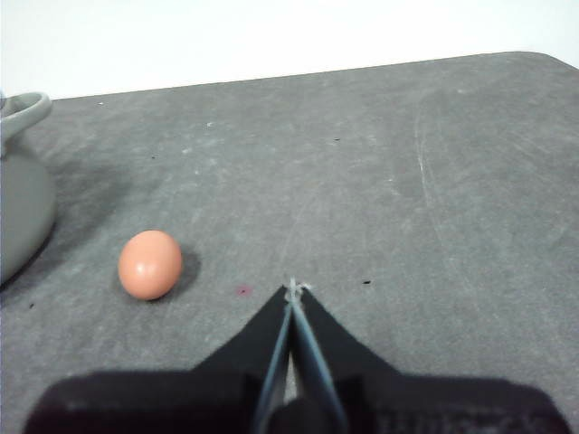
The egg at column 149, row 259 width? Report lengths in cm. approx. 4.8 centimeters
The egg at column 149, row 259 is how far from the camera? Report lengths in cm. approx. 28.3 centimeters
